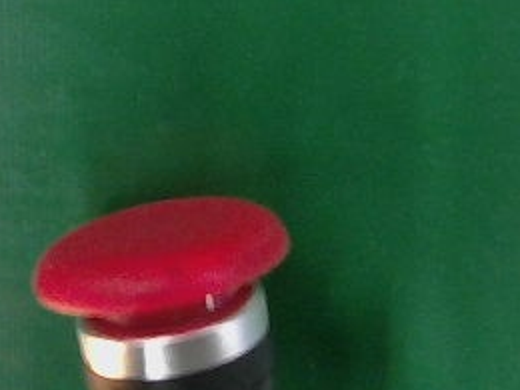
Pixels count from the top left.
From one end to the other, the red-capped button at column 151, row 261 is roughly 39mm.
